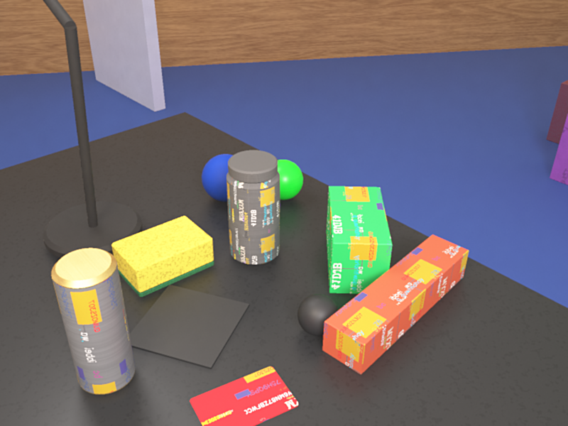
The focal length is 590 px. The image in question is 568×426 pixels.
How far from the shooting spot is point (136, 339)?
60.8 centimetres

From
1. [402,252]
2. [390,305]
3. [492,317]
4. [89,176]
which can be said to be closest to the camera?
[390,305]

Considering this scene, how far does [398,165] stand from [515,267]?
796mm

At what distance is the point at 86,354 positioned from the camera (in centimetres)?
51.9

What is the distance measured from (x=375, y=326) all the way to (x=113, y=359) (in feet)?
0.802

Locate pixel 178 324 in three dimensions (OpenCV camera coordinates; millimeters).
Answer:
(-111, 118, 626)

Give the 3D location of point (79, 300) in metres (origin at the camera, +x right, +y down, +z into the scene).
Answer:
(-0.167, 0.072, 0.485)

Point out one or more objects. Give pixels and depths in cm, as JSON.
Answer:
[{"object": "can", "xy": [94, 319], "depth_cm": 49.9}, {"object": "jar", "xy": [253, 206], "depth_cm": 66.8}, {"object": "box", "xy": [393, 303], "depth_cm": 60.1}]

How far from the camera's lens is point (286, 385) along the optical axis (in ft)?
1.844

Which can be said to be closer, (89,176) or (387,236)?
(387,236)

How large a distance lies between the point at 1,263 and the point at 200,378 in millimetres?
316

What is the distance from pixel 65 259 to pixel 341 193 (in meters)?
0.346

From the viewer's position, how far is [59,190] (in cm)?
86.5

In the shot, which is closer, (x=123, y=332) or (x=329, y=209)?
(x=123, y=332)

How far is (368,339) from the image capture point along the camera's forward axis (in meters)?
0.558

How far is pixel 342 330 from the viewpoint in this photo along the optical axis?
0.568m

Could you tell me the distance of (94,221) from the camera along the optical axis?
0.746 meters

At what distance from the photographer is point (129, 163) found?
938 millimetres
